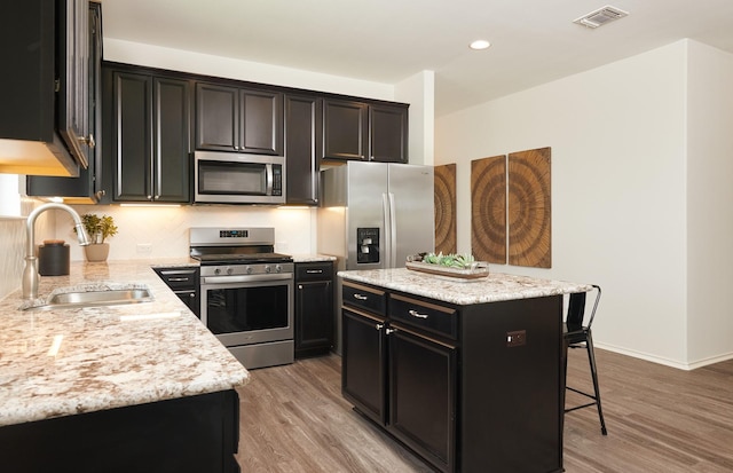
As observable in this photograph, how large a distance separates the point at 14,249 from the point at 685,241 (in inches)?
182

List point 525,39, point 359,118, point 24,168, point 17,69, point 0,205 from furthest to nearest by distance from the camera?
point 359,118, point 525,39, point 0,205, point 24,168, point 17,69

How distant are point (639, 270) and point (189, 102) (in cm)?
418

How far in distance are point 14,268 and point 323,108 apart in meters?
3.00

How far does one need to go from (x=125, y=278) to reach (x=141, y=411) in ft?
6.52

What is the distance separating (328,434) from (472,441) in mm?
975

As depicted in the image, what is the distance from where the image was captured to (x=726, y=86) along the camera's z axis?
4.36 metres

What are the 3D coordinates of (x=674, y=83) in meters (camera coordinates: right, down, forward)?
(2.56, -1.28, 4.10)

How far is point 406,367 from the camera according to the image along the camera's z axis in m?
2.48

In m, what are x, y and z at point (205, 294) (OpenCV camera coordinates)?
(-1.29, 0.47, 3.94)

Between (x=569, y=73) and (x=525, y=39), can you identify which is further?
(x=569, y=73)

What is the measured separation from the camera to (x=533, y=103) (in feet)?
17.7

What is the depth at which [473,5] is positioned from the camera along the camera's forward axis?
3.39 m

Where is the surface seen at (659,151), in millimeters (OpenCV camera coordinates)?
(2510, -727, 4215)

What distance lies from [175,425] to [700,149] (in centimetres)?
461

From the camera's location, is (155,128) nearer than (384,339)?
No

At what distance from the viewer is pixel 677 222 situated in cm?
408

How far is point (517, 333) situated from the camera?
7.35ft

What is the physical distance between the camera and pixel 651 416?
9.99 feet

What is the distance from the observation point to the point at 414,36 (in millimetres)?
3941

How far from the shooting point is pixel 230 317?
405 cm

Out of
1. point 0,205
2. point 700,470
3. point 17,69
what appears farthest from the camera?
point 700,470
